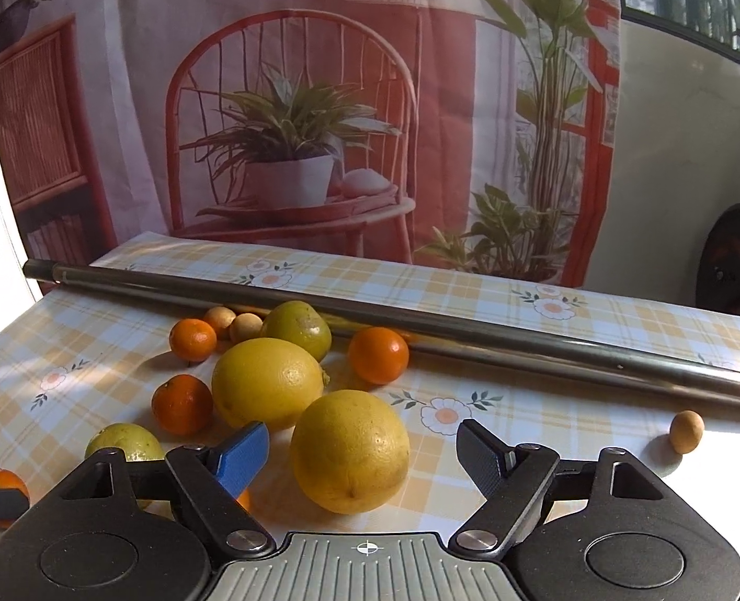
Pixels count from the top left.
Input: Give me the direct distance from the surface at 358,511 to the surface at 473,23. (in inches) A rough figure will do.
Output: Approx. 28 inches.
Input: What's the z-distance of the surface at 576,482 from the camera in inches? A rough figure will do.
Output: Approx. 3 inches.
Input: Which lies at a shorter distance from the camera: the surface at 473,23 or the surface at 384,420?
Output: The surface at 384,420.
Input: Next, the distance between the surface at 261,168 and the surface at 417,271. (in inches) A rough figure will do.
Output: Approx. 14 inches.
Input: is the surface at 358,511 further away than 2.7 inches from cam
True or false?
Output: True.
